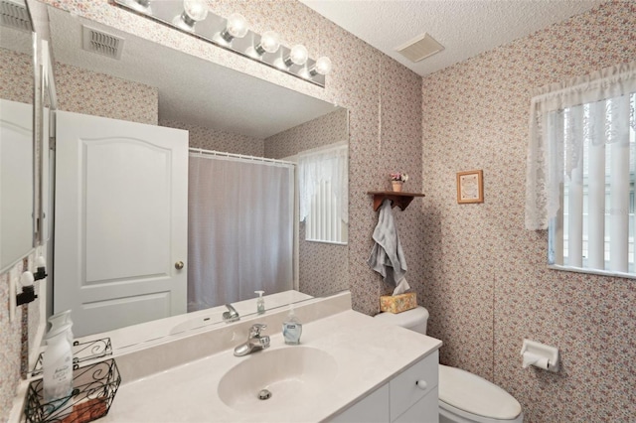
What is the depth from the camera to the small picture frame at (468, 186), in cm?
190.7
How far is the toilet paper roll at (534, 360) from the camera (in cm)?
156.7
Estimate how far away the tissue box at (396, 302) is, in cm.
179.2
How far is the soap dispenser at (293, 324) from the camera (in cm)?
115.8
